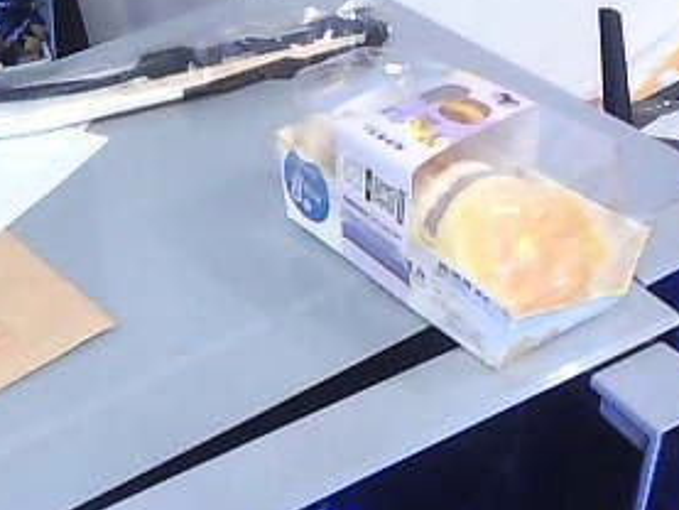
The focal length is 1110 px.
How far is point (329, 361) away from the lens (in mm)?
398

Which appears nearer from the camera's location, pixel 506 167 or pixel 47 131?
pixel 506 167

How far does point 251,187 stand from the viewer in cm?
48.6

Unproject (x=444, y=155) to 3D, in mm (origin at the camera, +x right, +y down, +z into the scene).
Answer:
(35, -33, 385)

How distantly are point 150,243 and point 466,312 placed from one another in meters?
0.142

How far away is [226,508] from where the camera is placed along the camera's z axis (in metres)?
0.348

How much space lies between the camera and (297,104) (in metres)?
0.539

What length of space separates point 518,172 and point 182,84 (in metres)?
0.203

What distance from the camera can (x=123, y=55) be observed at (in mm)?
577

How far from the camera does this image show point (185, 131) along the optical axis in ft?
1.723

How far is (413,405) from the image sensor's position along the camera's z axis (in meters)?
0.381

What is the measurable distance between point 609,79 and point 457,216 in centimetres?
34.6

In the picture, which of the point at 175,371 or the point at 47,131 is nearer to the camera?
the point at 175,371

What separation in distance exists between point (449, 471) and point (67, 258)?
0.179 meters

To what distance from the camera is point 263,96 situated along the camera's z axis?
0.547 meters

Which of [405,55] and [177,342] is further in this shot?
[405,55]

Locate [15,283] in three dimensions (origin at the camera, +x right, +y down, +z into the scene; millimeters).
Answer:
(-129, 11, 438)

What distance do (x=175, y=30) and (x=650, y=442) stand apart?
1.133 feet

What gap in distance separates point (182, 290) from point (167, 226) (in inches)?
1.69

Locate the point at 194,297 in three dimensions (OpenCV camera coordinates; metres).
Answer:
(-0.056, 0.016, 0.429)

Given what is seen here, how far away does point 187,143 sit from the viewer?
0.515m
